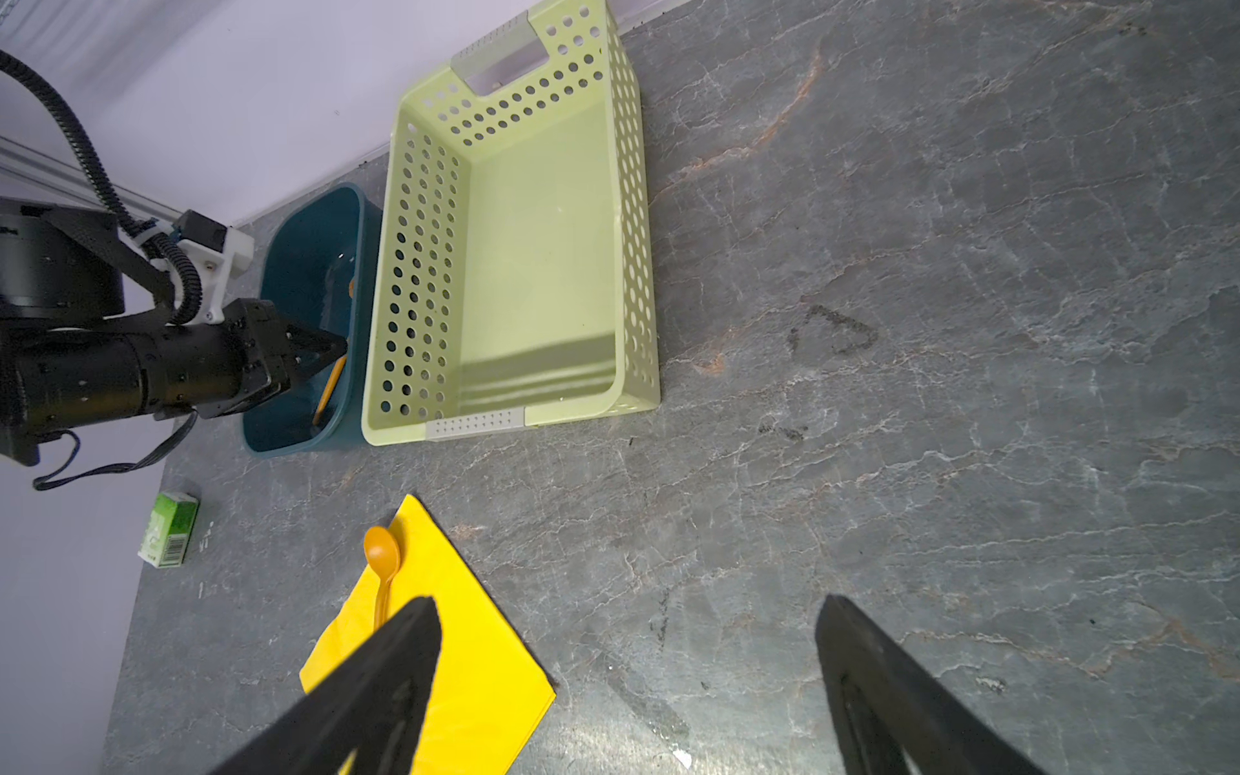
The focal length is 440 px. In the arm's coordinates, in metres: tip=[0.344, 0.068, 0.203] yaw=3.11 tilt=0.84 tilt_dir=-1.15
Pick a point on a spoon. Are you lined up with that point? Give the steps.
Spoon: pixel (381, 544)
Going straight down, the gripper lands at: (760, 542)
Offset right in the picture ≈ -0.316 m
Offset up in the picture ≈ -0.011 m
Picture right, in the arm's axes = (cos(yaw), sin(yaw)) = (cos(3.11), sin(3.11)) = (-1.000, 0.032)
Picture up, in the arm's axes = (-sin(yaw), cos(yaw)) = (-0.032, -1.000)
Move = offset right × picture right + offset up × picture up = -0.316 × (-1.000, 0.032) + (-0.011) × (-0.032, -1.000) = (0.316, 0.001) m
Target = tip + move = (0.344, 0.068) + (0.316, 0.001) = (0.660, 0.069) m
Distance to move = √(0.316² + 0.001²) = 0.316 m
Lined up (within 0.02 m)? 0.316 ≥ 0.02, so no
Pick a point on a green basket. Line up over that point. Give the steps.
Green basket: pixel (514, 289)
Going straight down, the gripper lands at: (760, 542)
Offset right in the picture ≈ -0.193 m
Offset up in the picture ≈ 0.192 m
Picture right, in the arm's axes = (cos(yaw), sin(yaw)) = (cos(3.11), sin(3.11)) = (-1.000, 0.032)
Picture up, in the arm's axes = (-sin(yaw), cos(yaw)) = (-0.032, -1.000)
Move = offset right × picture right + offset up × picture up = -0.193 × (-1.000, 0.032) + 0.192 × (-0.032, -1.000) = (0.187, -0.198) m
Target = tip + move = (0.344, 0.068) + (0.187, -0.198) = (0.531, -0.130) m
Distance to move = √(0.187² + (-0.198)²) = 0.272 m
Lined up before the move (within 0.02 m)? 0.272 ≥ 0.02, so no
